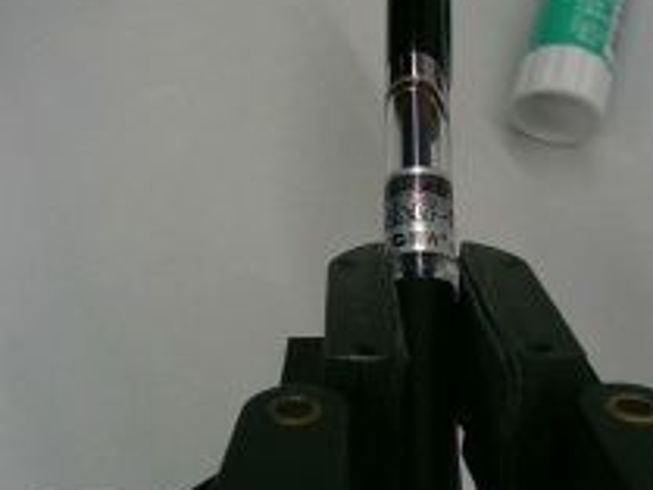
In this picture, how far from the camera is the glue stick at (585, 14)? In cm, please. 18.0
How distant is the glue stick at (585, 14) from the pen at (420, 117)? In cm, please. 10.8
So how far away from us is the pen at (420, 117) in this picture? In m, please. 0.099
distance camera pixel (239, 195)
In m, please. 0.199
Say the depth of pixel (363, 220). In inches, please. 7.5
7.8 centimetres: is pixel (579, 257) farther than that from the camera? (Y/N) Y.
